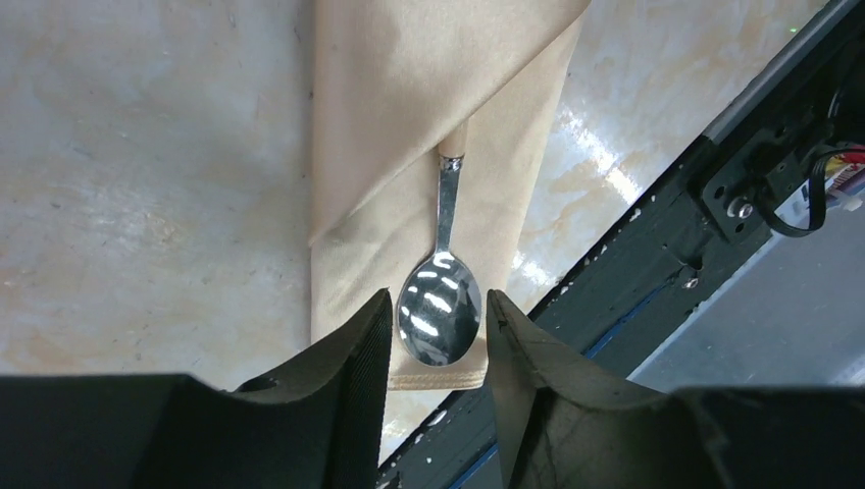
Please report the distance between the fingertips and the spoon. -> 3.1cm
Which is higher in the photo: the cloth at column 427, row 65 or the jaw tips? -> The cloth at column 427, row 65
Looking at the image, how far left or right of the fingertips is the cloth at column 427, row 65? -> Left by 0.4cm
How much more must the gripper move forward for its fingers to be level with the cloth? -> 4.4cm
